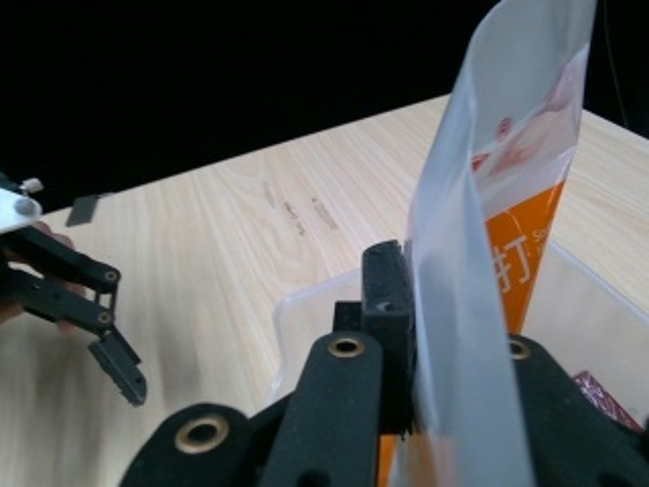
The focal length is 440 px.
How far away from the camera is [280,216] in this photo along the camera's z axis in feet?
1.271

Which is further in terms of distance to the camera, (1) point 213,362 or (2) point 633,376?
(1) point 213,362

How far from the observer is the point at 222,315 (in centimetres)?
31.2

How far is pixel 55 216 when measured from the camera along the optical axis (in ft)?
1.438

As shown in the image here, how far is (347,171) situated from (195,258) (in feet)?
0.535

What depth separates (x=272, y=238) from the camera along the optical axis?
1.203 feet

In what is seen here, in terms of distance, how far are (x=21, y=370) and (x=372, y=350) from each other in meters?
0.317

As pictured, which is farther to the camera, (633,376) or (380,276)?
(633,376)

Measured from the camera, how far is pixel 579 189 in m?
0.356

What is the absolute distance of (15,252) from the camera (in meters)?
0.224

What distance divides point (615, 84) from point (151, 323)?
1360mm

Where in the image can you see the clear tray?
[627, 327]

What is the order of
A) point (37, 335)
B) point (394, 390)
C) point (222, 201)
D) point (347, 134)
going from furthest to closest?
1. point (347, 134)
2. point (222, 201)
3. point (37, 335)
4. point (394, 390)

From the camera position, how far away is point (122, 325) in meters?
0.319

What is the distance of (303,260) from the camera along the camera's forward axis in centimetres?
34.0

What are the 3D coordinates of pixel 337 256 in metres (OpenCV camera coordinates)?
(0.011, 0.010, 0.338)

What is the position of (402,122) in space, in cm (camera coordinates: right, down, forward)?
(8.8, -13.5, 48.7)

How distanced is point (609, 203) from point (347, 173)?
22.7 cm
